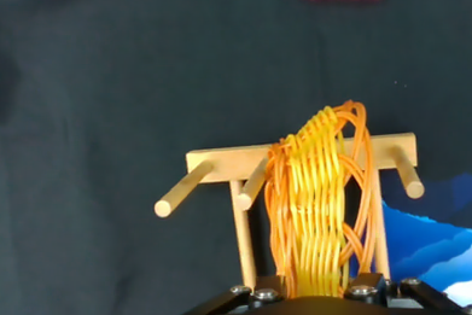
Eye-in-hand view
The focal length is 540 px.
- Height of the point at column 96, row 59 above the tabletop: 0.00 metres
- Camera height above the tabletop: 0.37 metres
